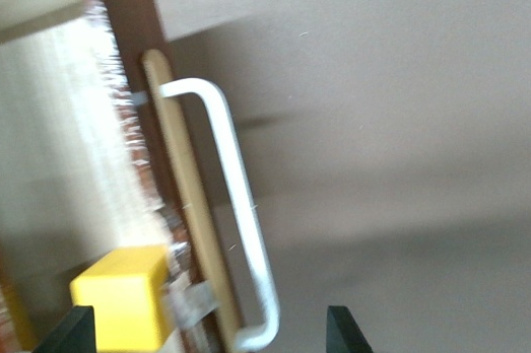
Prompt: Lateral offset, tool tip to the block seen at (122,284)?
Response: 0.047 m to the left.

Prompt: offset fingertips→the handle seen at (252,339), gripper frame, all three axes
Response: 0.020 m to the right, 0.050 m down, 0.071 m forward.

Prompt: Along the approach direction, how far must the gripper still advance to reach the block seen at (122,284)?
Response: 0.034 m.

